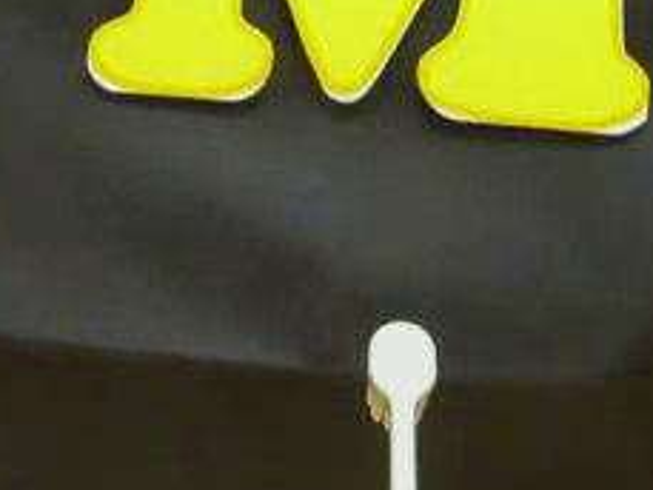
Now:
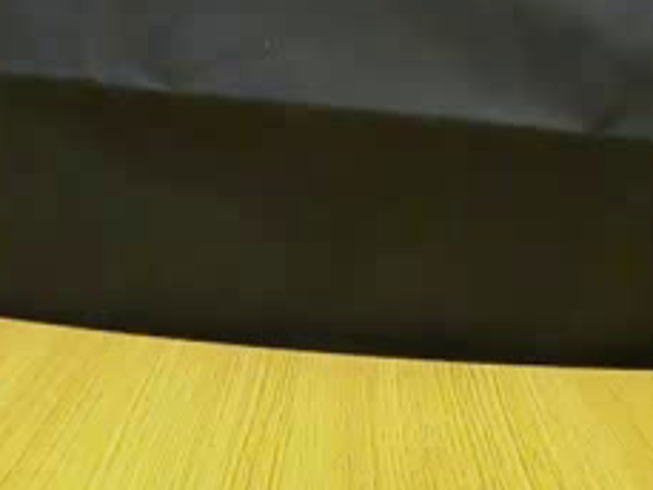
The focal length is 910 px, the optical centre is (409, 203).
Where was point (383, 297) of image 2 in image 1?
out of view
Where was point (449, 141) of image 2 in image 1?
[159, 370]
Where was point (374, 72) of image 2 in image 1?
[78, 296]
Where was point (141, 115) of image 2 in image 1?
out of view
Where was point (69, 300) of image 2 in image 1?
out of view
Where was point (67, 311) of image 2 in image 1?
out of view
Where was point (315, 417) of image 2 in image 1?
out of view
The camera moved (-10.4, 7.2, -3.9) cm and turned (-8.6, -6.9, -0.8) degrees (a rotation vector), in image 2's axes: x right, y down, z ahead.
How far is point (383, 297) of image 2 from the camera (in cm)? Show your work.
Same point in image 1: out of view, so can't triangulate
Depth ≈ 57.0 cm
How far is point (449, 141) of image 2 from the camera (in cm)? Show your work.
Same point in image 1: (159, 370)
Lens distortion: too large to triangulate
Depth ≈ 54.8 cm
